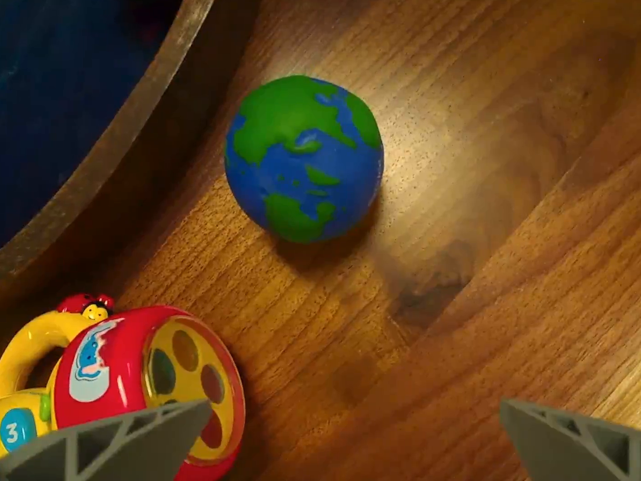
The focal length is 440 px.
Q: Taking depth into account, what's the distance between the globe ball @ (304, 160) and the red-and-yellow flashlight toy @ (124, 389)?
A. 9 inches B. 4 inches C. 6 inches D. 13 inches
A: B
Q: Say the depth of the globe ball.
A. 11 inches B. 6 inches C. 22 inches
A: B
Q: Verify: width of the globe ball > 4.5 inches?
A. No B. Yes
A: A
